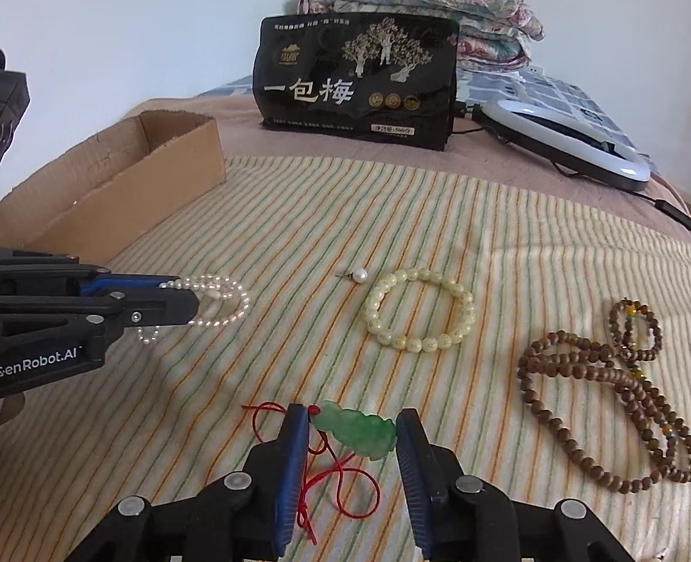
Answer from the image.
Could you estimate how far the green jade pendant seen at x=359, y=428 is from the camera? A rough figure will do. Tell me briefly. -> Around 4 inches.
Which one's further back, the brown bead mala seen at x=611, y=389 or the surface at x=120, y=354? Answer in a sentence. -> The farther one is the surface at x=120, y=354.
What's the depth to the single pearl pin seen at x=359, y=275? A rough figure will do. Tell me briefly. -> Around 8 inches.
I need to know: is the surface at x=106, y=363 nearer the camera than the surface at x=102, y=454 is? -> nope
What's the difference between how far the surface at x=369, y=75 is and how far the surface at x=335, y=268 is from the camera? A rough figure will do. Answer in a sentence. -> My estimate is 5 inches.
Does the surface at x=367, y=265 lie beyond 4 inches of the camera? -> yep
